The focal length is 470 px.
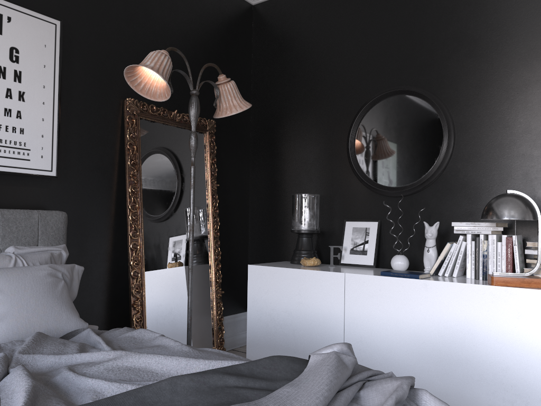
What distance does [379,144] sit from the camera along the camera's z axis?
3990mm

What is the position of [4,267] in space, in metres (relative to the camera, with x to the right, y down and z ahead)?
(-1.38, 0.29, 2.43)

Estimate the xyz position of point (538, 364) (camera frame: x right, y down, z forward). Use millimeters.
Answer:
(1543, 877, 2701)

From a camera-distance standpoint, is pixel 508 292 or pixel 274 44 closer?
pixel 508 292

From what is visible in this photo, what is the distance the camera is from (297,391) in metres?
1.45

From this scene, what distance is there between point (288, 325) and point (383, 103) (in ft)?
6.60

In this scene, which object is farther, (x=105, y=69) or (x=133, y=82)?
(x=105, y=69)

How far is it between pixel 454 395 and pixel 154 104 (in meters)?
3.05

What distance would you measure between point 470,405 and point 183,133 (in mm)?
2984

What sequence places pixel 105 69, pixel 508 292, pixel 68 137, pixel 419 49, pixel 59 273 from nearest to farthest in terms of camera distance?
pixel 59 273
pixel 508 292
pixel 68 137
pixel 105 69
pixel 419 49

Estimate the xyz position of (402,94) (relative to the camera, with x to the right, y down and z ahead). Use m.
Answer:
(1.10, -0.98, 3.88)

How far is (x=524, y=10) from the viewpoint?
3.39m

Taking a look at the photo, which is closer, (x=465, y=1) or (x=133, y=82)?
(x=133, y=82)

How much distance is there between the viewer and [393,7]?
3.98 m

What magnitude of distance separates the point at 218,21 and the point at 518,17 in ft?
8.44

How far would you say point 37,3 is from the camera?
3.09m

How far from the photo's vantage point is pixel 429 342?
3073 millimetres

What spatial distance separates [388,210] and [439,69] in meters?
1.20

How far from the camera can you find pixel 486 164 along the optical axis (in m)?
3.51

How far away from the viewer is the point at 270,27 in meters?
4.77

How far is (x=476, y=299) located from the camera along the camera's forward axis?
291 cm

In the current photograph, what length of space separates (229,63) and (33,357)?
3.51 meters

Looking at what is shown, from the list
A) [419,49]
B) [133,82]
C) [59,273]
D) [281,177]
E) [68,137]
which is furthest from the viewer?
[281,177]
